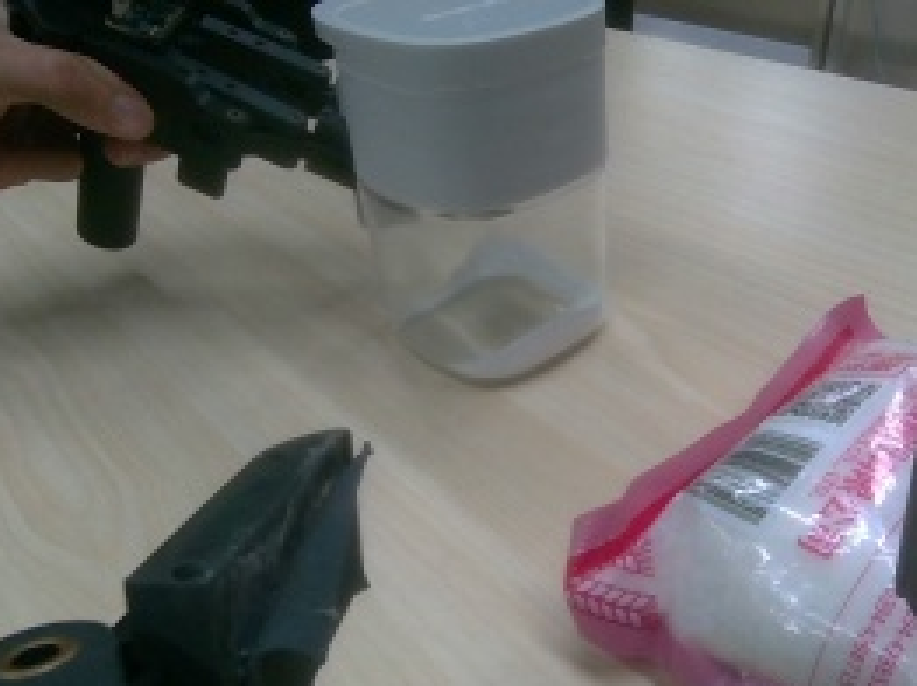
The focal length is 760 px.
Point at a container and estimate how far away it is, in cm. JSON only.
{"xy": [470, 75], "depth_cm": 20.5}
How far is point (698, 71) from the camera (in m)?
0.54
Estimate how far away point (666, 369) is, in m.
0.27
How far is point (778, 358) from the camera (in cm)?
27.6
